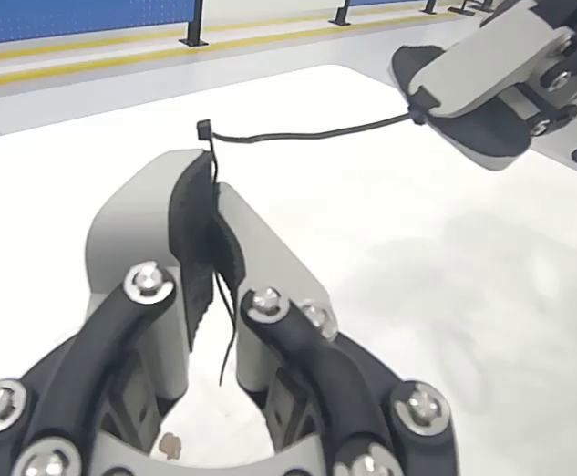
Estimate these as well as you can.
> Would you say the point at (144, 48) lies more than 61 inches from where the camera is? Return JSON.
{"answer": true}
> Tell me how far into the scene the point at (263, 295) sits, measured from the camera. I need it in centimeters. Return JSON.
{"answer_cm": 9.0}
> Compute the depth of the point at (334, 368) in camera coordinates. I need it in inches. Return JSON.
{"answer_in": 3.2}
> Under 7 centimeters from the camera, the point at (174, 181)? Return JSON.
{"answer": false}
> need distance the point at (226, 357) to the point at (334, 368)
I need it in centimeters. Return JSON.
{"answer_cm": 20.6}
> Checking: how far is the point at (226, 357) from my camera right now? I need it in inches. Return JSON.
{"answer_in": 10.8}
